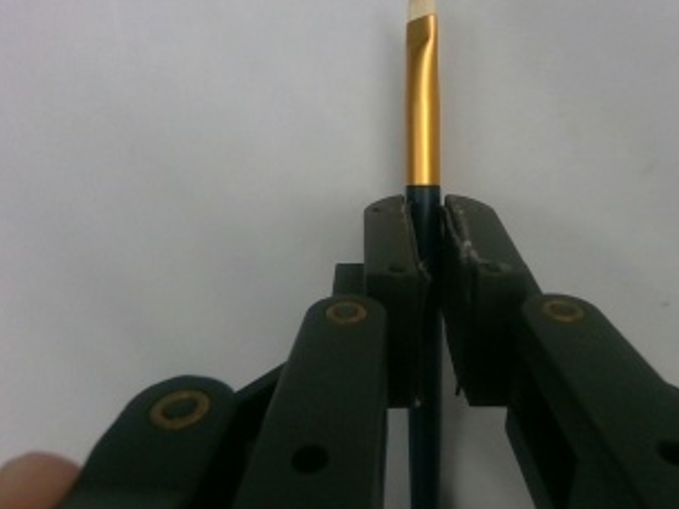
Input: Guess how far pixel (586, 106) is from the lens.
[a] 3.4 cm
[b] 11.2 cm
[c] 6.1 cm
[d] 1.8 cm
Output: [b]
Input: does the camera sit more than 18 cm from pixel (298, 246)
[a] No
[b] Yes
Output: [a]
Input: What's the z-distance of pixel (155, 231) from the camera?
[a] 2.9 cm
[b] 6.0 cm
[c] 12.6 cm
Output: [c]
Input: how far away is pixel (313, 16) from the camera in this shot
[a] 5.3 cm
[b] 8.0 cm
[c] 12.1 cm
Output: [c]
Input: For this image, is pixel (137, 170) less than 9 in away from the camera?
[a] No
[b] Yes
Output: [b]
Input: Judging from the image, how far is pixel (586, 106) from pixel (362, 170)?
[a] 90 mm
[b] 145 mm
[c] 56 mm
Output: [c]
